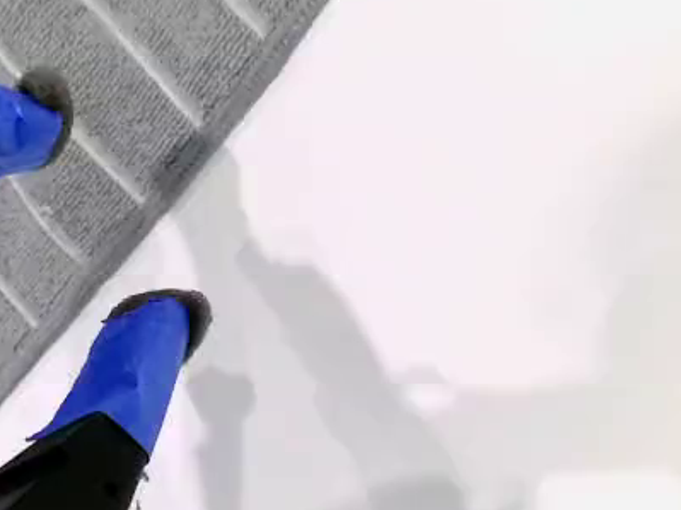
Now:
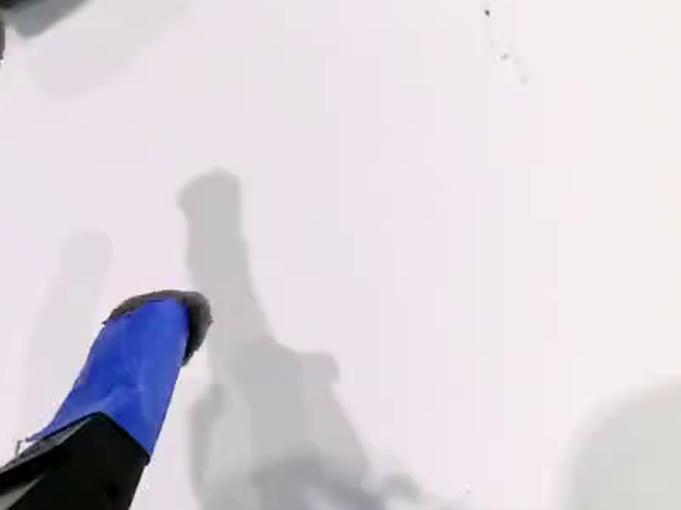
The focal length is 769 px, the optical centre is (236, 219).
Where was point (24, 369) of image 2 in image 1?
out of view
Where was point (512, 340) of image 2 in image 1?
out of view
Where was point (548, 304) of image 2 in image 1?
out of view
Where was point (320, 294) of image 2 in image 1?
out of view
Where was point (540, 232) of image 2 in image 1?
out of view
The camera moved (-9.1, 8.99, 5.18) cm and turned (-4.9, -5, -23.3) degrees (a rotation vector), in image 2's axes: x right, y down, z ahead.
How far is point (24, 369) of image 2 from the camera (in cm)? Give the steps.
Same point in image 1: out of view, so can't triangulate
Estimated depth ≈ 24.7 cm
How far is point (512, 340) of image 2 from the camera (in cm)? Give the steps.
Same point in image 1: out of view, so can't triangulate
Estimated depth ≈ 16.5 cm
